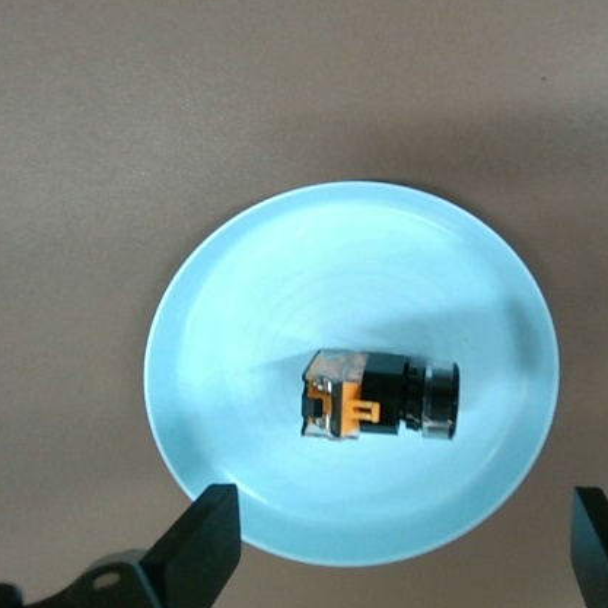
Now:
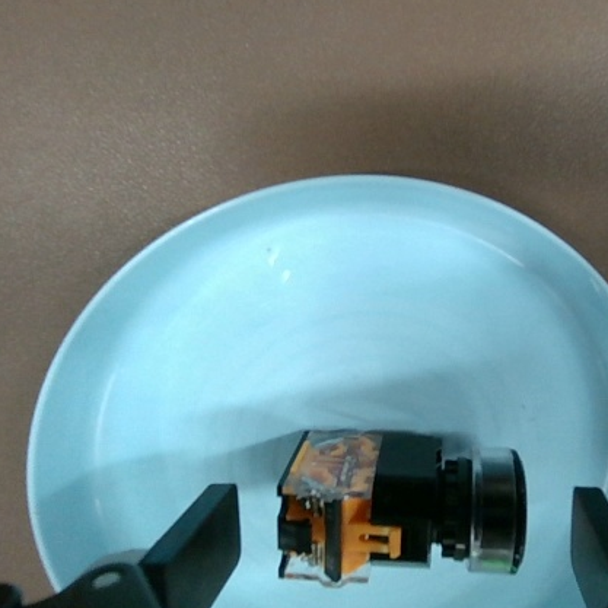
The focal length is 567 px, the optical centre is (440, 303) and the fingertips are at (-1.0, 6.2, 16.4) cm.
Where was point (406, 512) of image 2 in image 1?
[383, 393]
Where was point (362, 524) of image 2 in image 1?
[355, 400]
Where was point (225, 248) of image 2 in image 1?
[269, 226]
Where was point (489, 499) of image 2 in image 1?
[435, 391]
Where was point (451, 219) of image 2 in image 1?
[418, 211]
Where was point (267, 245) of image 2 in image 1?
[296, 224]
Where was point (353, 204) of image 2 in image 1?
[353, 200]
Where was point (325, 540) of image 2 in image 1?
[331, 410]
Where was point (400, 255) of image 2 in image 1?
[384, 234]
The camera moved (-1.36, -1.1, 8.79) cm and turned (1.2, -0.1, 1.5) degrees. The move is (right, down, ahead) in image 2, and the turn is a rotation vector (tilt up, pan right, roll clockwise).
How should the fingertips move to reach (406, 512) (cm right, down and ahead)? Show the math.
Same point in image 1: (383, 393)
Lens distortion: small
Corrected for the turn = (383, 393) rotated by (-1.2, 0.1, -1.5) degrees = (386, 407)
Shift in y = 407 - 512 = -105 px
Pixels from centre = 407 - 303 = 104 px
Depth = (focal length × move down - pixels from centre × move ahead) / shift = (567 × (-1.1) - 104 × 8.79) / (-105) = (-623.7 - 914.16) / (-105) = -1537.86 / (-105) = 14.6 cm
Right of the camera = (x - centre x) × depth / focal length = (406 - 440) × 14.6 / 567 = -0.9 cm
Down from the camera = (y - centre y) × depth / focal length = (512 - 303) × 14.6 / 567 = 5.4 cm
From the fingertips = (right, down, depth) - fingertips = (-0.9, 5.4, 14.6) - (-1.0, 6.2, 16.4) = (0.1, -0.8, -1.8) cm
Would closing now pinch that exact spot? yes
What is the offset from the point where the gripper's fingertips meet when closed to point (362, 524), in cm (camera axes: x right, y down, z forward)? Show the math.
Same point in image 1: (355, 400)
Lens distortion: small
Corrected for the turn = (355, 400) rotated by (-1.2, 0.1, -1.5) degrees = (358, 414)
Shift in y = 414 - 524 = -110 px
Pixels from centre = 414 - 303 = 111 px
Depth = (focal length × move down - pixels from centre × move ahead) / shift = (567 × (-1.1) - 111 × 8.79) / (-110) = (-623.7 - 975.69) / (-110) = -1599.39 / (-110) = 14.5 cm
Right of the camera = (x - centre x) × depth / focal length = (362 - 440) × 14.5 / 567 = -2.0 cm
Down from the camera = (y - centre y) × depth / focal length = (524 - 303) × 14.5 / 567 = 5.7 cm
From the fingertips = (right, down, depth) - fingertips = (-2.0, 5.7, 14.5) - (-1.0, 6.2, 16.4) = (-1.0, -0.5, -1.9) cm
Would closing now pinch that exact spot? yes
